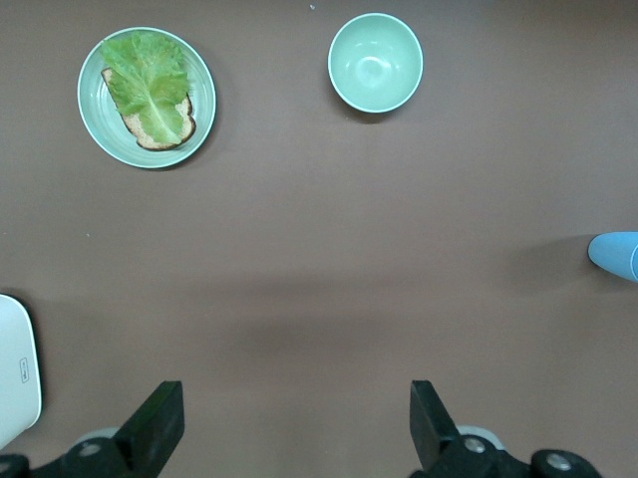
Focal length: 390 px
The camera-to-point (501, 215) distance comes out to 63.3 centimeters.
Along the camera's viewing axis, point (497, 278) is 64.8 centimeters out.
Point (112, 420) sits 65.5 centimeters from the camera.
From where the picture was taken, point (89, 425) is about 65.5 centimeters away.
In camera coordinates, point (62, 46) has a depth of 57.1 centimeters.
